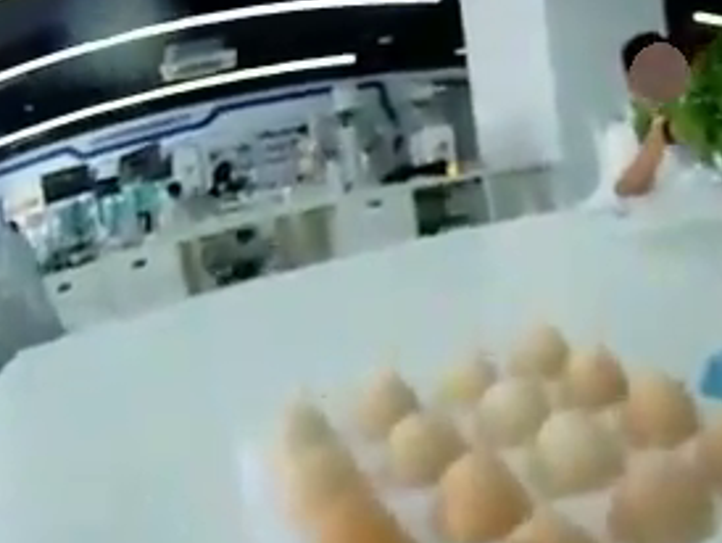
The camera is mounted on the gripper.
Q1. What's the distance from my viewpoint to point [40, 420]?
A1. 1.8 ft

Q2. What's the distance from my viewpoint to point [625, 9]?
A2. 10.1 ft

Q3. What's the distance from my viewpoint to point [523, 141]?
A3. 11.5 ft

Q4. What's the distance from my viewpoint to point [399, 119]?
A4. 19.3 ft

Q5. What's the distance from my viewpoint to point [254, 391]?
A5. 1.6 ft

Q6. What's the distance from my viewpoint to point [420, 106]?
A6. 19.2 ft

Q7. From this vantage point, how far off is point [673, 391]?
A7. 0.8 ft

